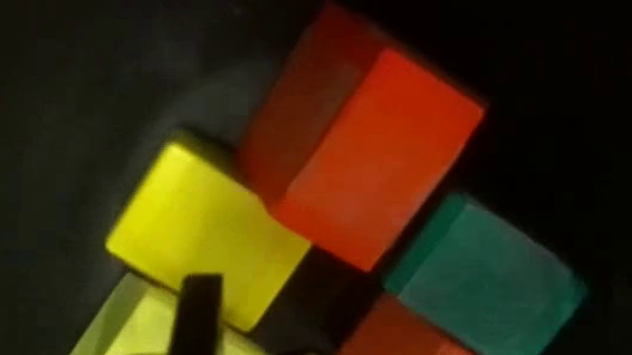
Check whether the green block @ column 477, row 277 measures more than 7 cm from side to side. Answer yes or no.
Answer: No
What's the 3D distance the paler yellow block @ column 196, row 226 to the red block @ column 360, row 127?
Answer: 4.1 cm
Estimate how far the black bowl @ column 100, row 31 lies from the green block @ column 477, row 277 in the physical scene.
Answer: 9.0 cm
